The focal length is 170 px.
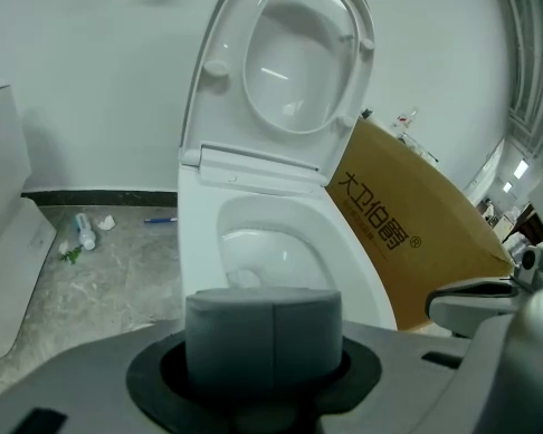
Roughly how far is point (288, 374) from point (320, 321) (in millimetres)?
31

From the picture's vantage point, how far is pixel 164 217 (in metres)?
0.703

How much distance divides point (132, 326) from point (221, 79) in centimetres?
68.5

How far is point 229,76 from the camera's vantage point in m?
0.238

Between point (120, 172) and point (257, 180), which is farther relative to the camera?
point (120, 172)

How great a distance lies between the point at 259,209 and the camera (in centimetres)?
36.9

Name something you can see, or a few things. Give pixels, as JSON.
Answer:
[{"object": "seat lid", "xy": [297, 58]}]

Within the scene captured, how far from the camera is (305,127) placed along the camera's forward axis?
0.388 meters

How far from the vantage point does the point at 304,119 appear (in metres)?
0.380

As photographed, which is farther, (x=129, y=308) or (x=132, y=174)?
(x=132, y=174)

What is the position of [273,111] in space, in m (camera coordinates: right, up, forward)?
(0.008, 0.237, 0.347)

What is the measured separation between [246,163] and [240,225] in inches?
5.56

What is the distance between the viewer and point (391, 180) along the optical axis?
50.6 cm

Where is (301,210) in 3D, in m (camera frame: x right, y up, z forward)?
(0.069, 0.016, 0.396)

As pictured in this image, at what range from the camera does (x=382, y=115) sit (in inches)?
27.98

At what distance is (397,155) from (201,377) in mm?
682

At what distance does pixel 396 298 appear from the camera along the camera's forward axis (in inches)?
18.08

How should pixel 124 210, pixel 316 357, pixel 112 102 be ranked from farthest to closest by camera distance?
pixel 124 210, pixel 112 102, pixel 316 357
